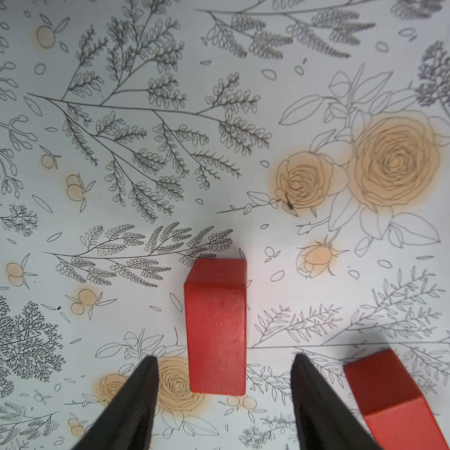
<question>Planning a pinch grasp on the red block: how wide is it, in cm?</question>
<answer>Best guess: 2.8 cm.</answer>
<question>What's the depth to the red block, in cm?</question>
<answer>Approximately 11.8 cm.</answer>
